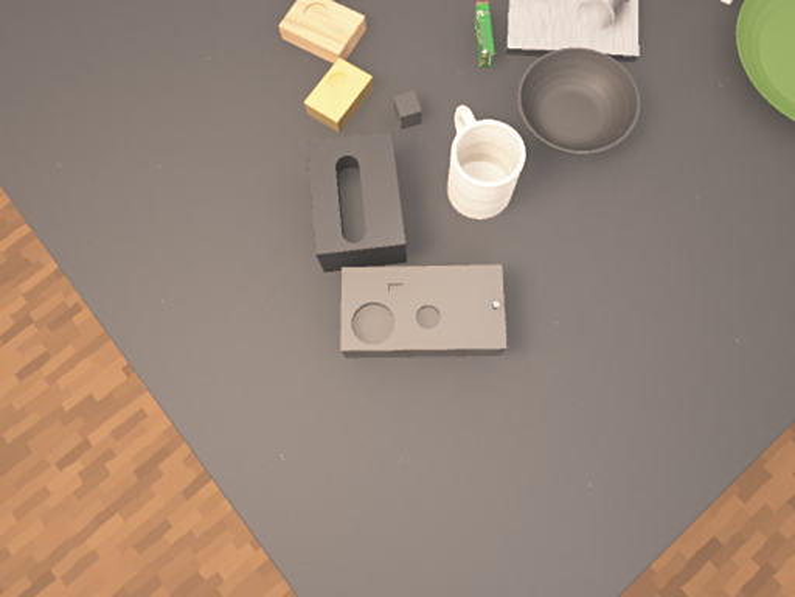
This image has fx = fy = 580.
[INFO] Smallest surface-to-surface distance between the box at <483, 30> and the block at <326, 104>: 12.2 centimeters
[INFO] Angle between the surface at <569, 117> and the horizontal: 0°
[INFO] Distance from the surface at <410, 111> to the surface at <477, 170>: 9.4 centimeters
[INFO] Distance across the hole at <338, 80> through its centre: 2.2 centimeters
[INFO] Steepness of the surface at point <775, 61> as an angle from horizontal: 0°
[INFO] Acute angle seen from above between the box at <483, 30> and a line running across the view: 86°
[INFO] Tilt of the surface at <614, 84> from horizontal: 51°
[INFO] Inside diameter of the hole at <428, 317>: 2.3 centimeters
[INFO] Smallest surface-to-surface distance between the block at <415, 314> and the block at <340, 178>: 1.1 centimeters
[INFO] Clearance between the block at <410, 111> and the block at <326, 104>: 3.4 centimeters
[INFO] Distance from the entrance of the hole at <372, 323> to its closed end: 0.9 centimeters
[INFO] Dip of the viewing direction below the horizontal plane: 75°
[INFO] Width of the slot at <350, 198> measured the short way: 2.3 centimeters
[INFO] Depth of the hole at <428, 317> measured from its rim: 0.7 centimeters
